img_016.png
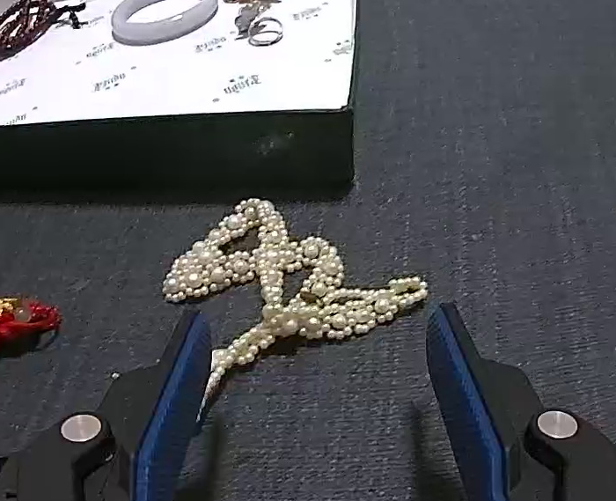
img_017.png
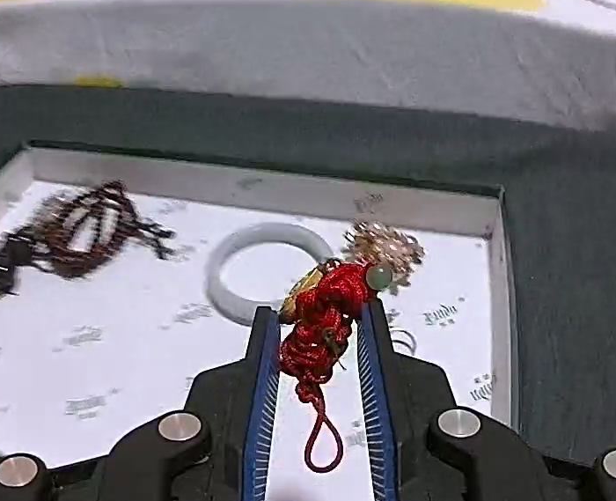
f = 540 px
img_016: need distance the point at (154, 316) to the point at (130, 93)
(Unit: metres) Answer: My estimate is 0.136 m.
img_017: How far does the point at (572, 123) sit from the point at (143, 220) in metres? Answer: Approximately 0.355 m.
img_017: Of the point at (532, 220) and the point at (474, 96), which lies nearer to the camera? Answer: Should be the point at (532, 220).
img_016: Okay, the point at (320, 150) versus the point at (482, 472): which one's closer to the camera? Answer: The point at (482, 472) is the nearer one.
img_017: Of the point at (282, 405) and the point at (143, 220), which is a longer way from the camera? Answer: The point at (143, 220) is further.
